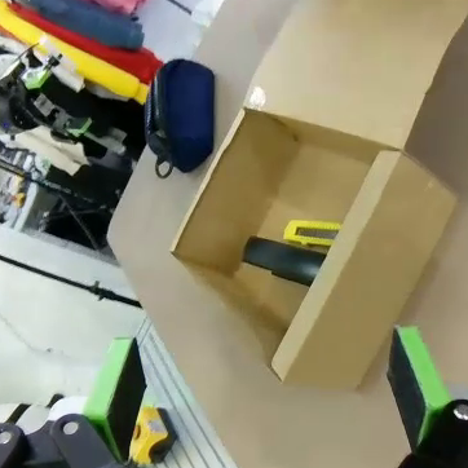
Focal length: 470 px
Estimate the blue pouch at pixel column 181, row 95's real width, not how big it looks in the image. A rough figure will do. Write numbers in words. -> Four inches.
Find the distance between the box at pixel column 393, row 211 and the camera. A rough figure will do. Write numbers in words. -> Twelve inches.
Give the depth of the blue pouch at pixel column 181, row 95 relative to the camera. A rough figure will do. Write numbers in words. -> Twenty-nine inches.
